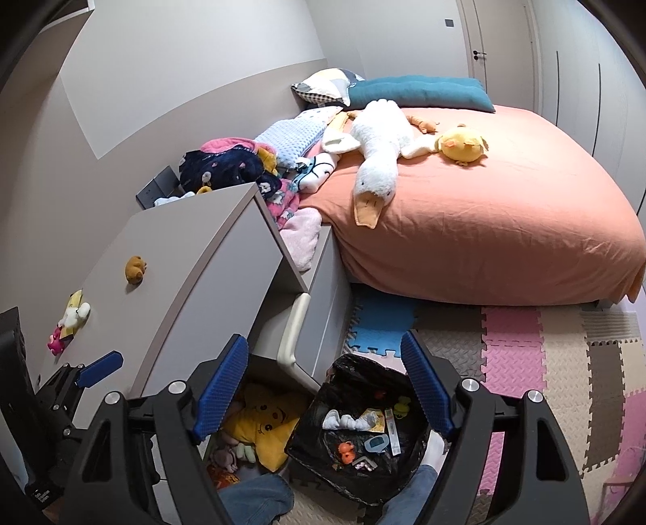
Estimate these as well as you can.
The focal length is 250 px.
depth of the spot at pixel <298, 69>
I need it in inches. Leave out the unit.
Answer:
57.5
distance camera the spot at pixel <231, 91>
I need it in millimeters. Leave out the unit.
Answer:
894
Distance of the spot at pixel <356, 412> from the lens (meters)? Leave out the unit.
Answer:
0.748
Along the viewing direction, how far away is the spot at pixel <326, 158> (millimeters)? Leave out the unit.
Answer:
902
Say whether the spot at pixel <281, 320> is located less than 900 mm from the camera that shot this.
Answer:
yep
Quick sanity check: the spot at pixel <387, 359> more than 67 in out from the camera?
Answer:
nope
